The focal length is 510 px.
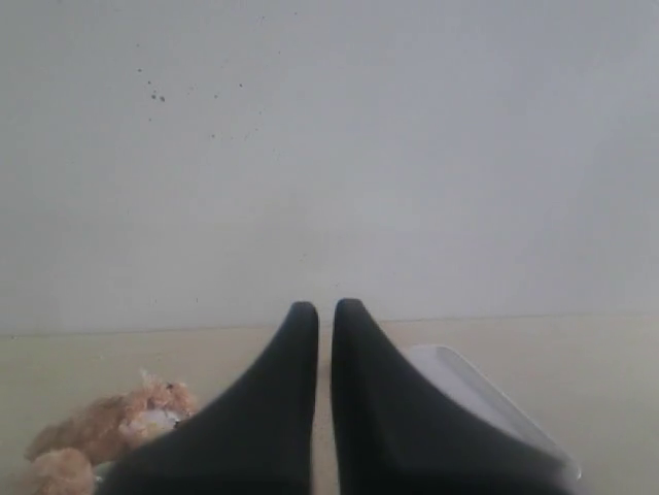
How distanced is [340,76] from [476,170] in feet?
0.884

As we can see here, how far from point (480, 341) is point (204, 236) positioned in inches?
19.13

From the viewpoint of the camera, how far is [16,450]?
18.92 inches

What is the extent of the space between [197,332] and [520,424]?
0.449 m

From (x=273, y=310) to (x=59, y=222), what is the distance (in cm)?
31.4

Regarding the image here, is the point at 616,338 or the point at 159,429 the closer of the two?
the point at 159,429

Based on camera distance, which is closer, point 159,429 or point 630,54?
point 159,429

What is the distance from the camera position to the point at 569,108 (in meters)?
0.802

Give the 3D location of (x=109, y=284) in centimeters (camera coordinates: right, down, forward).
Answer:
(-28.3, 7.7, 66.3)

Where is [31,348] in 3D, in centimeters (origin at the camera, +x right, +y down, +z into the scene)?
(-36.4, 15.2, 63.0)

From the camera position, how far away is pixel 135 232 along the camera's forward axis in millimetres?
650

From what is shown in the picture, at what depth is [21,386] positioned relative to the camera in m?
0.564

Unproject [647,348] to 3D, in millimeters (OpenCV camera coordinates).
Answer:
(590, 228, 944)

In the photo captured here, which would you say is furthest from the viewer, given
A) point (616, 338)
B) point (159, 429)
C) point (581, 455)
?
point (616, 338)

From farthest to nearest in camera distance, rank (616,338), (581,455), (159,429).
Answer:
(616,338), (581,455), (159,429)

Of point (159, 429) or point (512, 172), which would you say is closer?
point (159, 429)

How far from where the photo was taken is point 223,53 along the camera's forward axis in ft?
2.027

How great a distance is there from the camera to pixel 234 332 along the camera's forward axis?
74.0cm

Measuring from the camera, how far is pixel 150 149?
0.622 metres

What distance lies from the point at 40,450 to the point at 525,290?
0.798 metres

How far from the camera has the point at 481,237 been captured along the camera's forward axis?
0.848 meters

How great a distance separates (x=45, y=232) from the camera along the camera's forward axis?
0.613m

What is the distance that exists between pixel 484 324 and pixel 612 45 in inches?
19.45
